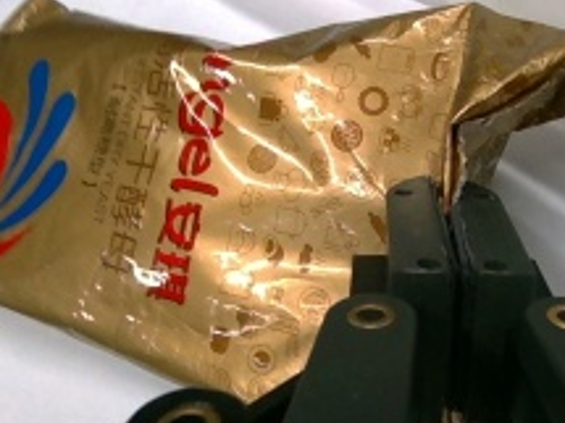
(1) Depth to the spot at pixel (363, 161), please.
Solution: 9.9 cm.
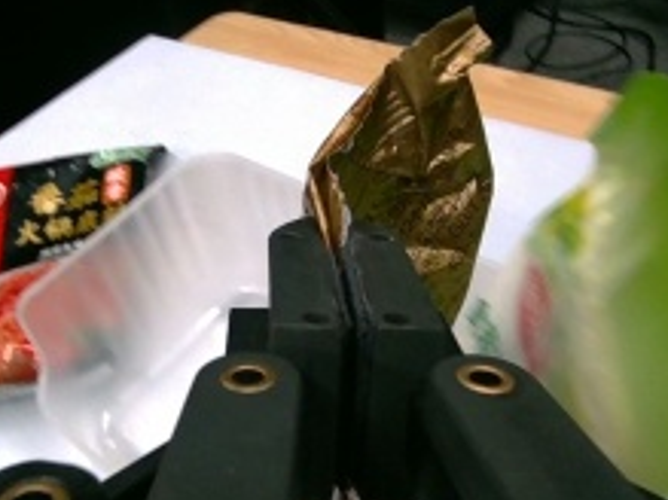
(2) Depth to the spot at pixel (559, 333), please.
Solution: 16.6 cm.
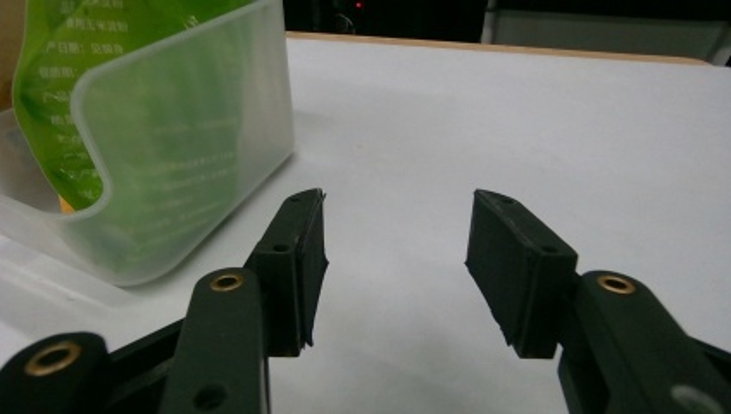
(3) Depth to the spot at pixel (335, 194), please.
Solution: 20.5 cm.
